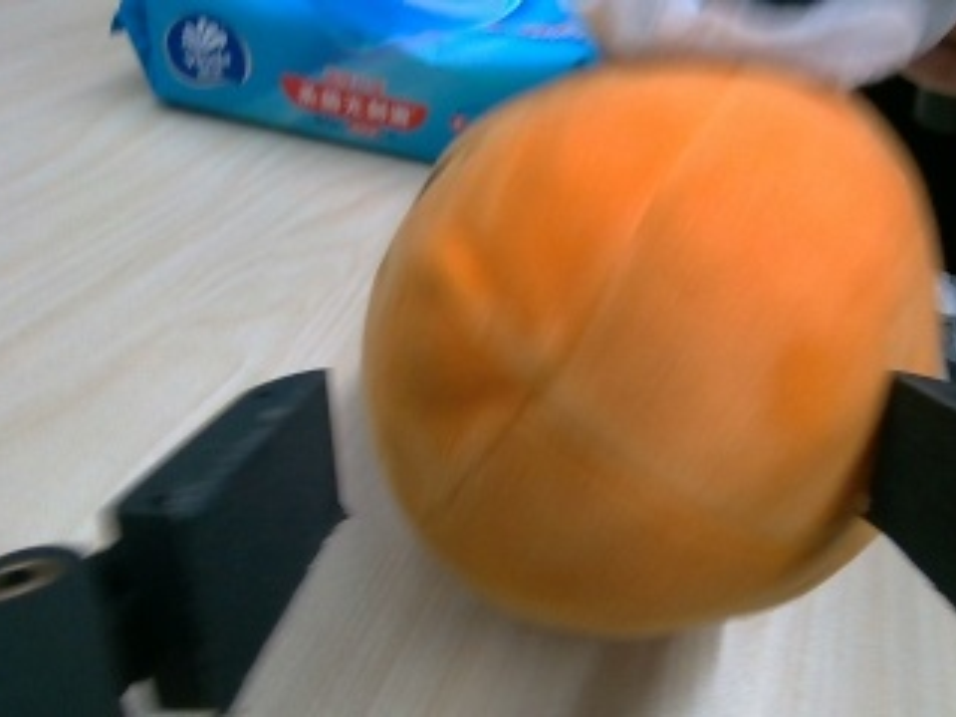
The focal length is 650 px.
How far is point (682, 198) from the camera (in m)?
0.093
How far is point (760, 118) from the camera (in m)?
0.101
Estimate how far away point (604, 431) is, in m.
0.083
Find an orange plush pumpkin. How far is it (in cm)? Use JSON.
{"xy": [655, 291], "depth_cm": 9.1}
